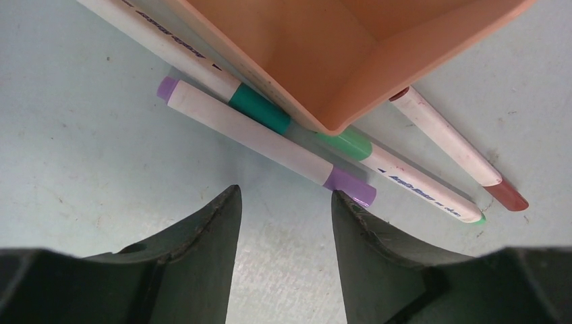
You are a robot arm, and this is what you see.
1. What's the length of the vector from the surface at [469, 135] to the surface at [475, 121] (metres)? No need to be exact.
approx. 0.01 m
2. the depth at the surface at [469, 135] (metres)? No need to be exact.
approx. 0.18 m
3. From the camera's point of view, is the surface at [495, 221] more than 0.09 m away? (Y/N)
Y
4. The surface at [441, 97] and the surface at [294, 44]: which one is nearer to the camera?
the surface at [294, 44]
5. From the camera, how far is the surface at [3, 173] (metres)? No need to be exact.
approx. 0.13 m
